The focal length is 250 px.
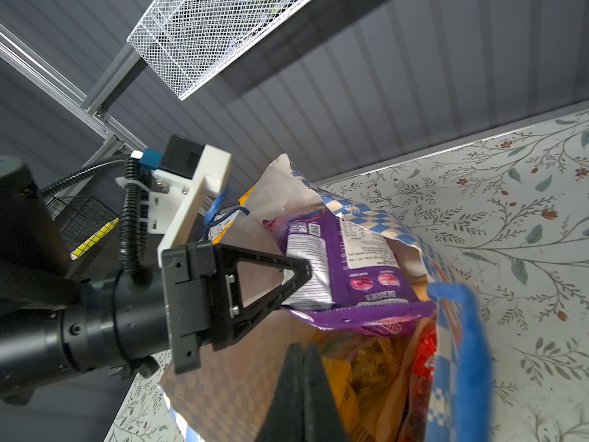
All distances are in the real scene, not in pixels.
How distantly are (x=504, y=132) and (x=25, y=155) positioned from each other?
1.035 metres

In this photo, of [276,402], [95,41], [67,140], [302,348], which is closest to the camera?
[276,402]

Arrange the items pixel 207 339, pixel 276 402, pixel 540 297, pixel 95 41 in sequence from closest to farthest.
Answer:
pixel 276 402
pixel 207 339
pixel 540 297
pixel 95 41

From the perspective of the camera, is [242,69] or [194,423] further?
[242,69]

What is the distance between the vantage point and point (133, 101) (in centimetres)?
66.3

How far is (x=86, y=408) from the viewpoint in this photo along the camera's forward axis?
25.33 inches

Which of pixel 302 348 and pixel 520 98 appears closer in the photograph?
pixel 302 348

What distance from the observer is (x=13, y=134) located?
0.597 metres

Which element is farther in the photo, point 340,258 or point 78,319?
point 340,258

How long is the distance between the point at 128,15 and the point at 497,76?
27.12 inches

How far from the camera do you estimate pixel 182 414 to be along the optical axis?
0.613 ft

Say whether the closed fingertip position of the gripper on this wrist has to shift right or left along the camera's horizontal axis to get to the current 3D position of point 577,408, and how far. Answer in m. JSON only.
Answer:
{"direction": "right", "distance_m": 0.273}

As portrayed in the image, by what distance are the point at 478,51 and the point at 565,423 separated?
18.26 inches

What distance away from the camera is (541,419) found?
0.803 feet

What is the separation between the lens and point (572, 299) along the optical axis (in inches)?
10.76

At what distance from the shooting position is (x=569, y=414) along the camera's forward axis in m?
0.236

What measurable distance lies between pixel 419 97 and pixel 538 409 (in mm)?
455

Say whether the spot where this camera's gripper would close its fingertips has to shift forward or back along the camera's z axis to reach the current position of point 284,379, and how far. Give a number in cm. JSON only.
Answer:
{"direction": "back", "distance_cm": 2.0}

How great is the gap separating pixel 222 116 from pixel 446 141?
525 mm

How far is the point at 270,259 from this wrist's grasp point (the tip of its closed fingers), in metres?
0.104

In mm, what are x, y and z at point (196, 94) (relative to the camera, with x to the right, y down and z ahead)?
(-232, -282, 591)

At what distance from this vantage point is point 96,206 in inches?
27.19

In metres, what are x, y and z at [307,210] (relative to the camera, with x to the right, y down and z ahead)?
(0.016, -0.012, 0.298)

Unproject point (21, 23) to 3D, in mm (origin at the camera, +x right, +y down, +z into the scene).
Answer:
(-604, -413, 565)

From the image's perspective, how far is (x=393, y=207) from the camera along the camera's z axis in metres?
0.488

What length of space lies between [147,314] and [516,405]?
0.366 metres

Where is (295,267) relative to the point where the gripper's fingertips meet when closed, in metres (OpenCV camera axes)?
(-0.002, -0.013, 0.109)
